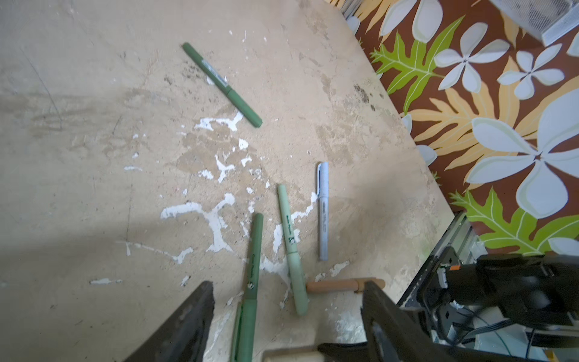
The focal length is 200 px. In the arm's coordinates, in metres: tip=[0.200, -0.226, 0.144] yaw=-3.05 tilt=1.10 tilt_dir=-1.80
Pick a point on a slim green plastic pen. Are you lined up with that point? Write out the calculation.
Slim green plastic pen: pixel (296, 273)
Spot straight below the gripper: (214, 303)
Error right in the picture ≈ 0.082 m
Error up in the picture ≈ 0.027 m
Picture right, in the arm's axes = (cos(yaw), sin(yaw)) = (cos(-3.05), sin(-3.05)) = (-0.996, -0.091)
Picture up, in the arm's axes = (-sin(yaw), cos(yaw)) = (0.091, -0.996)
Move = error right × picture right + error up × picture up = 0.082 × (-0.996, -0.091) + 0.027 × (0.091, -0.996) = (-0.079, -0.034) m
New position = tip + move = (0.200, -0.226) + (-0.079, -0.034) = (0.121, -0.260) m
Length of the move = √((-0.079)² + (-0.034)²) = 0.086 m
Lined up (within 0.02 m)? 0.086 ≥ 0.02, so no
